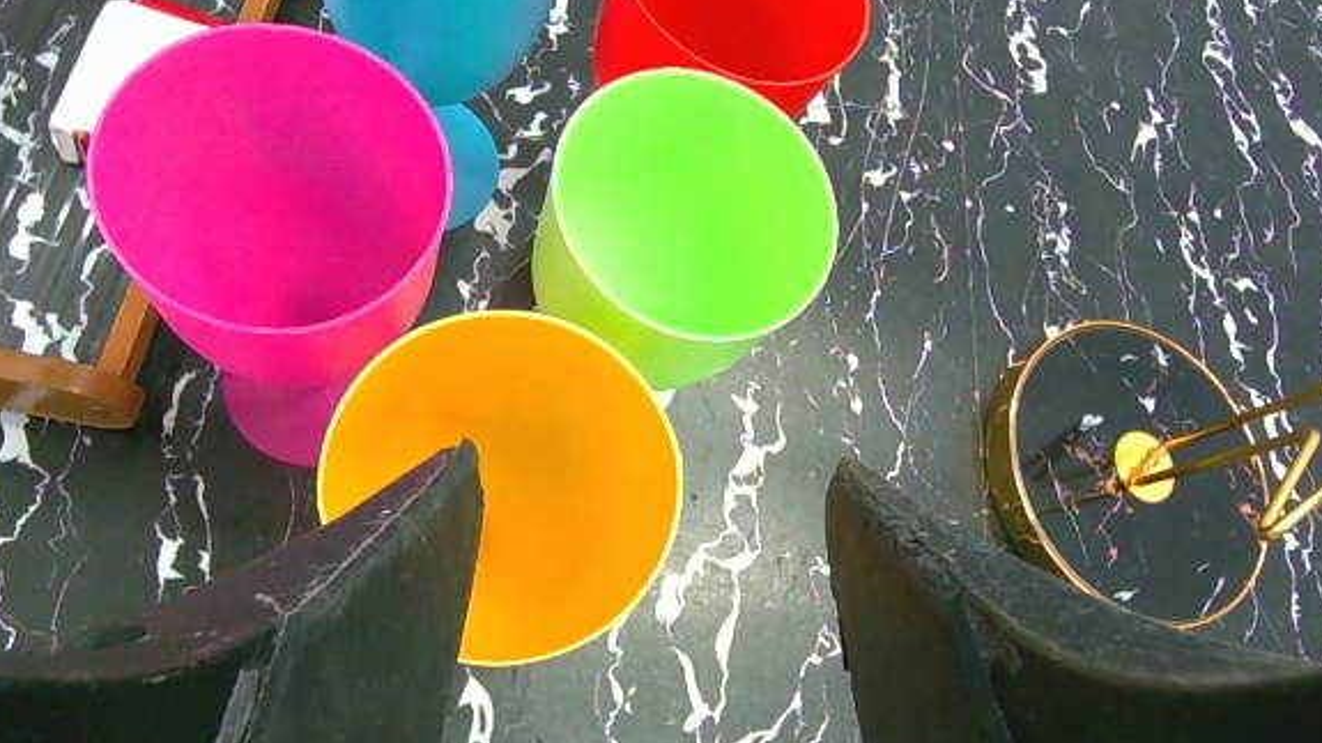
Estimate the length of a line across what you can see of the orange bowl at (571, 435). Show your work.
Physical size ≈ 8.9 cm
Edges: (383, 349), (635, 601)
Size in the image = √((635 − 383)² + (601 − 349)²) = 356 px
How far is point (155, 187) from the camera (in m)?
0.23
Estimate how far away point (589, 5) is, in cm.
46.5
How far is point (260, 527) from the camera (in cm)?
34.0
